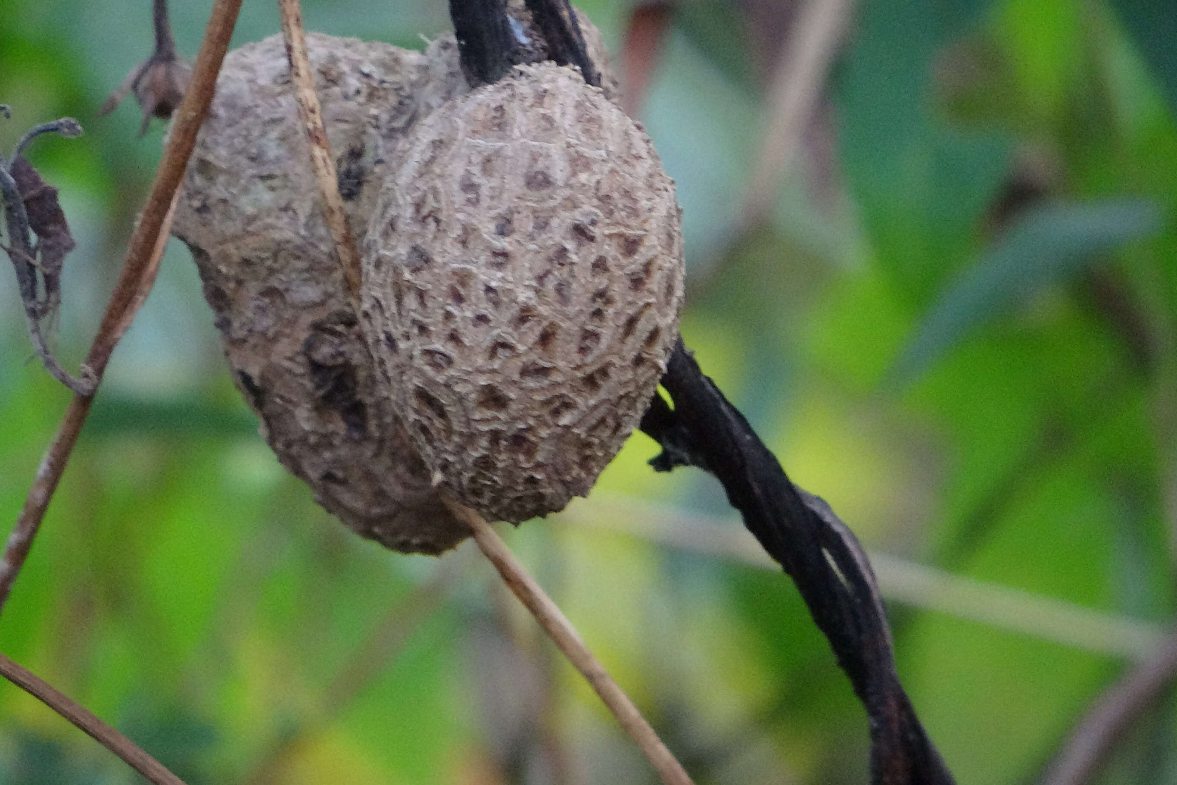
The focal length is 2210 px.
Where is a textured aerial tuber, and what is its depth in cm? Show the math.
Position in the image: (524, 290)
Edge pixels: (504, 519), (540, 65)
Apparent span = √((540 - 504)² + (519 - 65)²) = 455 px
Physical span ≈ 3.7 cm
Depth = focal length × physical span / apparent span = 2210 × 3.7 / 455 = 18.0 cm
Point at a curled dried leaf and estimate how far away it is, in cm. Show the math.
Position in the image: (32, 235)
Edge pixels: (9, 109), (69, 388)
Apparent span = √((69 - 9)² + (388 - 109)²) = 285 px
Physical span ≈ 2.4 cm
Depth = focal length × physical span / apparent span = 2210 × 2.4 / 285 = 18.6 cm
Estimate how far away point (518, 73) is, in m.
0.182
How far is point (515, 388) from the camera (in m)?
0.178
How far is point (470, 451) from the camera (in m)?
0.179
